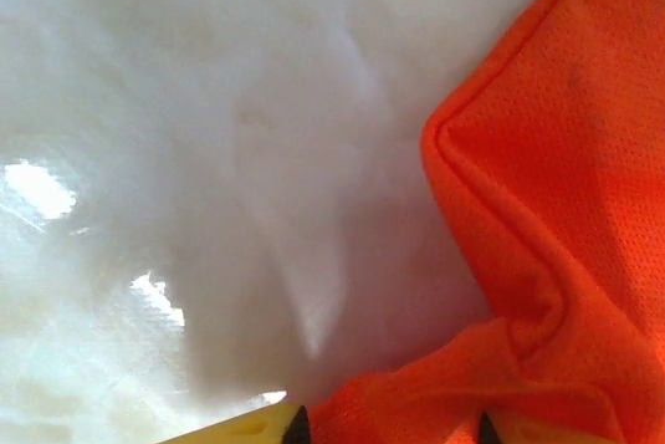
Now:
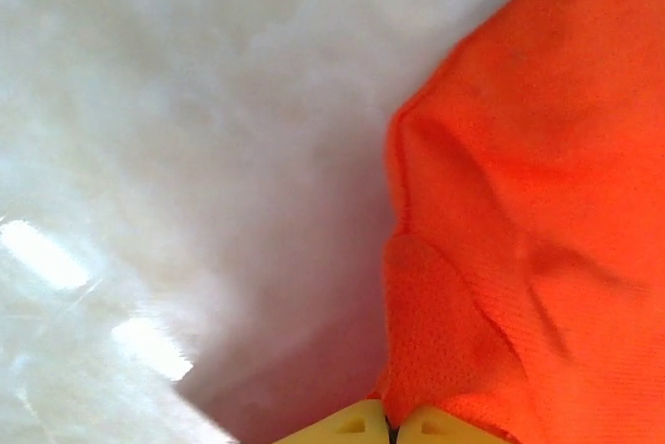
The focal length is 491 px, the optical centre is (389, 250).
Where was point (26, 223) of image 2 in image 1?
out of view
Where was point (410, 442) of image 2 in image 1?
on the gripper
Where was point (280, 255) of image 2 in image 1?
[189, 284]
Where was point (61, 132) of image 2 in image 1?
out of view
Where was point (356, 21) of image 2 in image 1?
out of view
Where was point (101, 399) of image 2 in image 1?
out of view
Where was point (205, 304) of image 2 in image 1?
[72, 355]
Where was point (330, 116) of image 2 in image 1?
[266, 50]
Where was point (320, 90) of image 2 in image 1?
[246, 1]
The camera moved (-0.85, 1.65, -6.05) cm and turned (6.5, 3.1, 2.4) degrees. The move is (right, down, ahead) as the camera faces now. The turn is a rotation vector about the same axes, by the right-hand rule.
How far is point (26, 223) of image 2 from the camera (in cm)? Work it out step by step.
Same point in image 1: out of view, so can't triangulate
Depth by eye ≈ 12.9 cm
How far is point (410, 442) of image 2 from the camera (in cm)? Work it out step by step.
Same point in image 1: it moves with the camera, so can't triangulate
Depth by eye ≈ 7.5 cm
